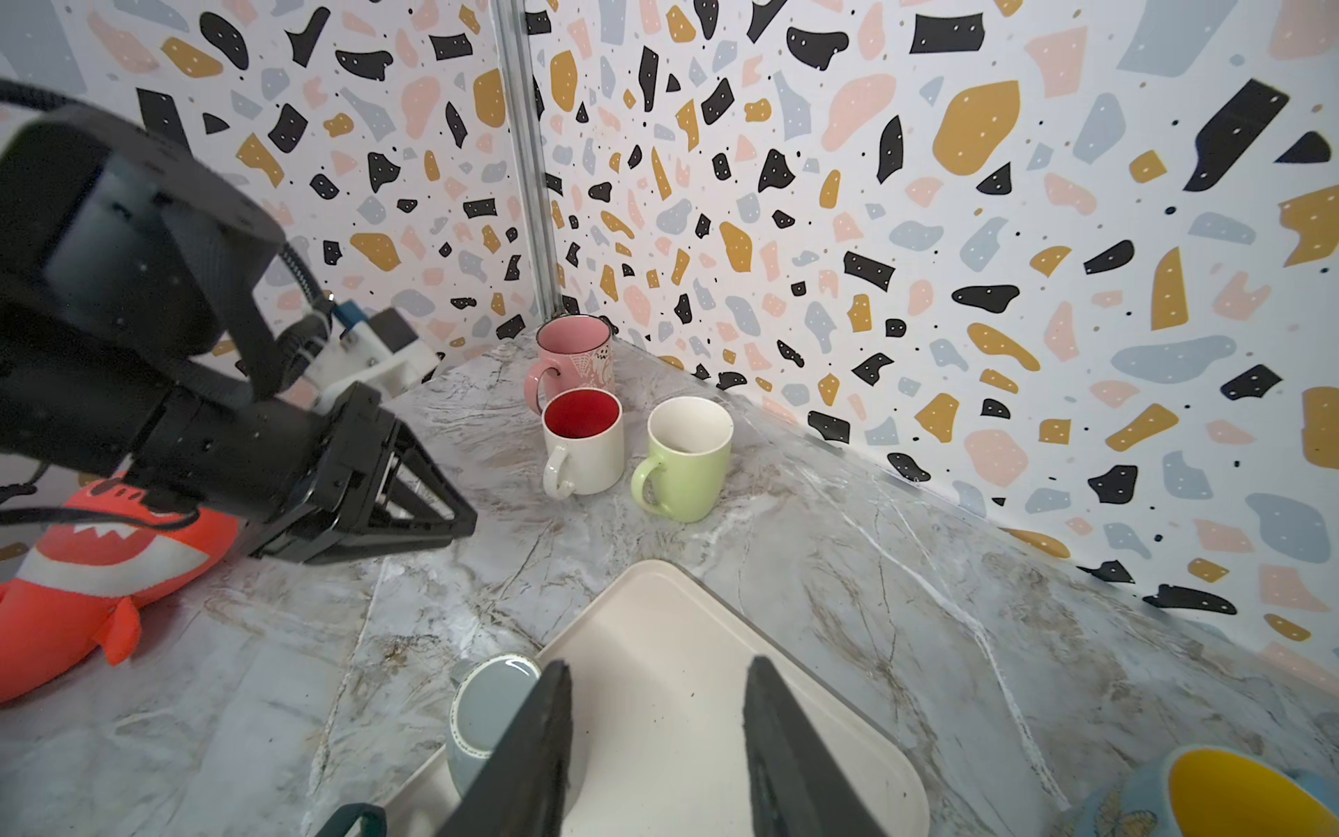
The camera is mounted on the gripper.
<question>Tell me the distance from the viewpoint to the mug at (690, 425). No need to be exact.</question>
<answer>Roughly 48 centimetres.</answer>
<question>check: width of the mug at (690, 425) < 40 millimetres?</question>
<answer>Nope.</answer>
